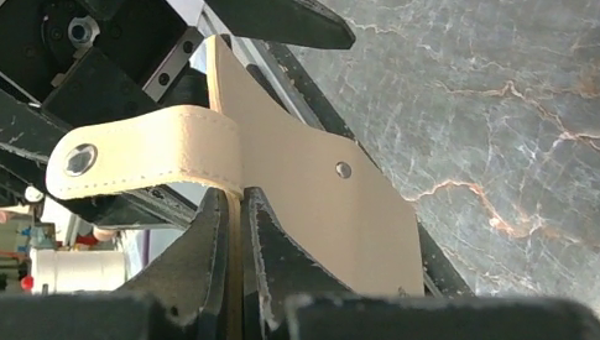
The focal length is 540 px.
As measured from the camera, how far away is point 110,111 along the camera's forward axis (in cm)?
20.8

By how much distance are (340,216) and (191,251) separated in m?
0.104

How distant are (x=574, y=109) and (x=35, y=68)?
0.891ft

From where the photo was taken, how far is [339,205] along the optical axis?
7.65 inches

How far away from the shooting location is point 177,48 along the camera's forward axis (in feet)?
0.772

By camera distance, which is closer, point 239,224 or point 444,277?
point 239,224

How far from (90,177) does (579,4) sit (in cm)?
28.3

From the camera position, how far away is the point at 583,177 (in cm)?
29.6

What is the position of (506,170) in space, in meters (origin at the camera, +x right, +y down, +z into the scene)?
(0.122, -0.001, 0.334)

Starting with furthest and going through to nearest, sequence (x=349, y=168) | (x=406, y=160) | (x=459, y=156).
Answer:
(x=406, y=160), (x=459, y=156), (x=349, y=168)

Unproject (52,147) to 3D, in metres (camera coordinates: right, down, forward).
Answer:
(-0.084, -0.007, 0.173)

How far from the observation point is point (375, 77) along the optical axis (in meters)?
0.440

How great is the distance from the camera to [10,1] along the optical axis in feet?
0.619

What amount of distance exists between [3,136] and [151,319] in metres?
0.165

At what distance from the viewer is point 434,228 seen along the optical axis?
14.89 inches

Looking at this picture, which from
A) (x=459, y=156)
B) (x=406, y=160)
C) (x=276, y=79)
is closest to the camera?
(x=459, y=156)

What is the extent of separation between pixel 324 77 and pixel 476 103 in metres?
0.177

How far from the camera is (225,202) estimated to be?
126 mm

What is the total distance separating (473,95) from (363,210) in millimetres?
187

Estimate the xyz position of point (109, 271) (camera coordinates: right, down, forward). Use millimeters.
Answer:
(-353, 188, 969)

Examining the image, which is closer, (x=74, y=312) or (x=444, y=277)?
(x=74, y=312)

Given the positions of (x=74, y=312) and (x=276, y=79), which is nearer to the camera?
(x=74, y=312)

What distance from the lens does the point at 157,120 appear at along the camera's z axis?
0.133 m
